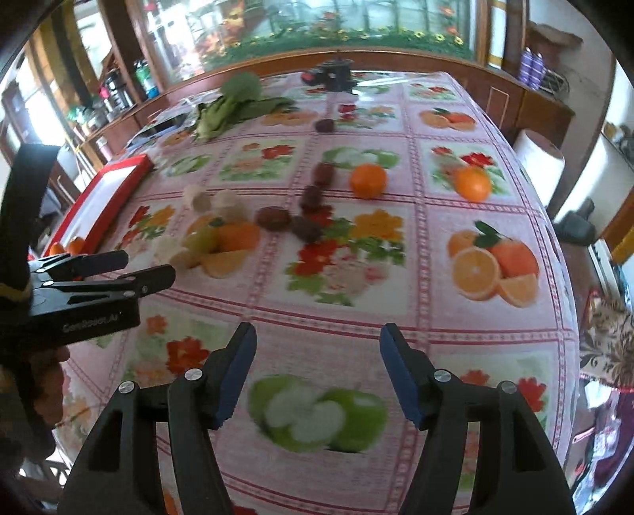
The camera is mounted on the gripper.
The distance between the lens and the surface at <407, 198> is 8.0 inches.
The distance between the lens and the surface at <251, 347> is 4.0 inches.
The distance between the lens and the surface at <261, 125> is 12.8 inches.
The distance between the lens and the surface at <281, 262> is 7.4 inches.
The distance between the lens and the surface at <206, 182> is 10.3 inches.
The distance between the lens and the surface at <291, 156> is 10.4 inches.
